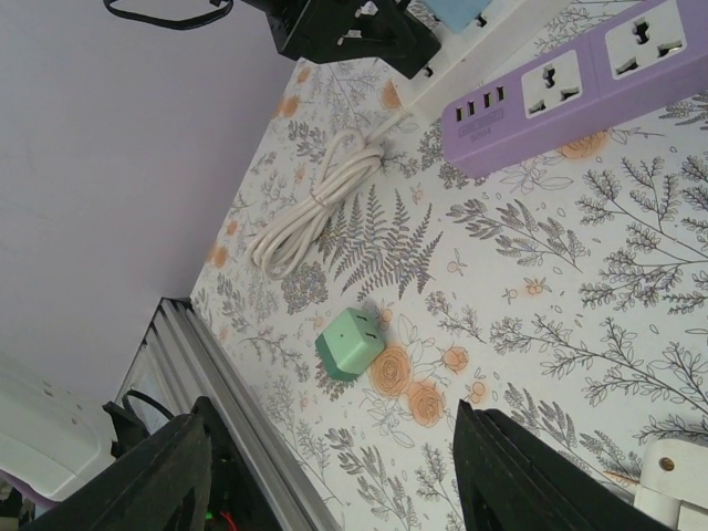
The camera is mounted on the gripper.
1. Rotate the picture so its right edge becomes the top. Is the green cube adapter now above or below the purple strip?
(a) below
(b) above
(a)
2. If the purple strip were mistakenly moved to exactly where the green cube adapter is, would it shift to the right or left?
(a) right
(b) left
(b)
